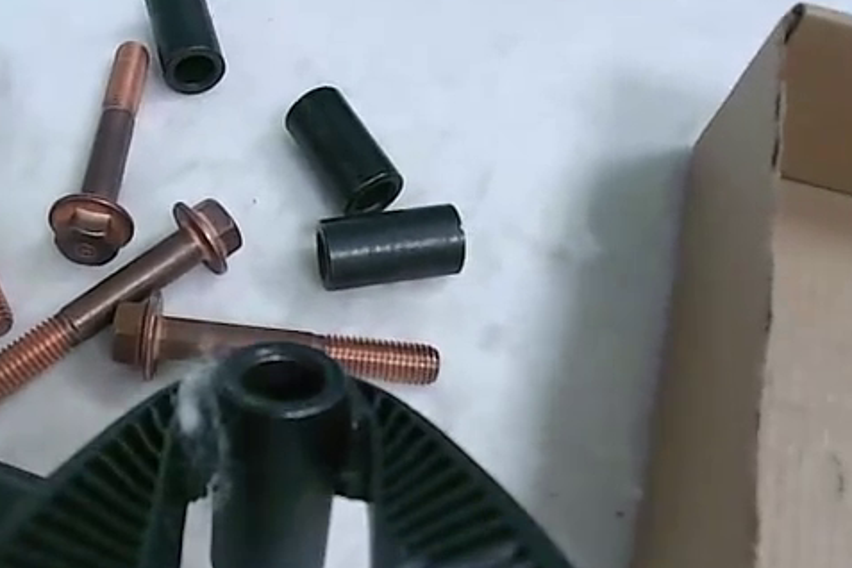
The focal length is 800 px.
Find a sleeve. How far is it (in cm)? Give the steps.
Pixel: (272, 470)
Edge pixels: (196, 491), (370, 443)
Span in pixels = √((370 - 196)² + (491 - 443)²) = 180 px
True span ≈ 2.8 cm
Depth = focal length · true span / span in pixels = 800 · 2.8 / 180 = 12.4 cm
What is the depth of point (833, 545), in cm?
17.8
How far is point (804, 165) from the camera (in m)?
0.222
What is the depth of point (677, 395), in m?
0.189
